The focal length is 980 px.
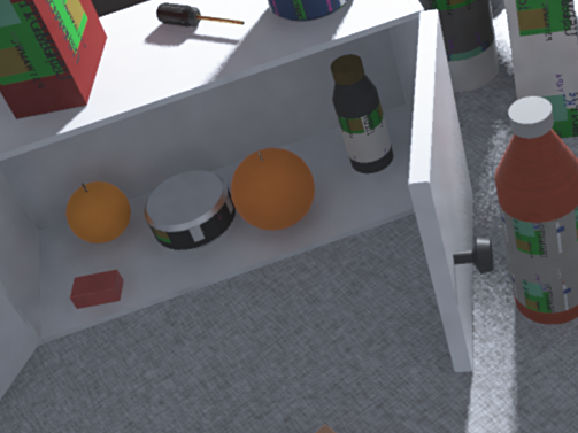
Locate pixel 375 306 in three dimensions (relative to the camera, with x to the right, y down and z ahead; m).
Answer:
(0.075, 0.078, 0.853)

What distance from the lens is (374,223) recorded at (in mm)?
921

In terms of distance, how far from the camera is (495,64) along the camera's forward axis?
103.5cm

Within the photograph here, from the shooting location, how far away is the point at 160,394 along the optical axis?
33.34 inches

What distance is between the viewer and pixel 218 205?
0.95 meters

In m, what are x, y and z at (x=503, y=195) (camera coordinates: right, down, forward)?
(0.157, -0.015, 0.712)

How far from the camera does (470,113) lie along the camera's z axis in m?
1.01

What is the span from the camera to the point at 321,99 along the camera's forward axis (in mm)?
1013

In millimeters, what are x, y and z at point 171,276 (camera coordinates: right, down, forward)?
(-111, 57, 942)

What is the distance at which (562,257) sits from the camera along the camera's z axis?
0.73 metres

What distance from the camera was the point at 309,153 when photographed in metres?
1.02

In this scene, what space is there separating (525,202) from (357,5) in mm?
231

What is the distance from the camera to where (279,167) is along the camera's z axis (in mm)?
904
